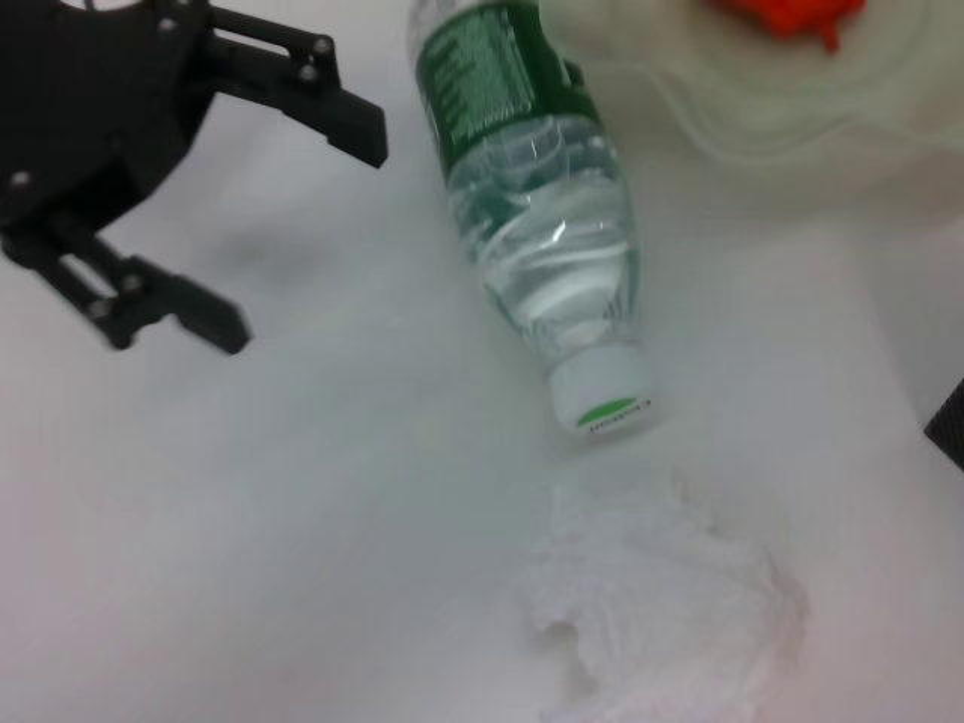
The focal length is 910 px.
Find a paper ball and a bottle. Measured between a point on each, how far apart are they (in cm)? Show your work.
Paper ball: at (661, 604), depth ≈ 28.0 cm
Bottle: at (535, 198), depth ≈ 28.0 cm
Difference across the image ≈ 13.0 cm
Depth difference = 28.0 - 28.0 = 0.0 cm
Total distance = sqrt(difference across the image^2 + depth difference^2) = sqrt(13.0^2 + 0.0^2) = 13.0 cm
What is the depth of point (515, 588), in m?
0.290
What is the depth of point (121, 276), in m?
0.222
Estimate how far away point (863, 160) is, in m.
0.325
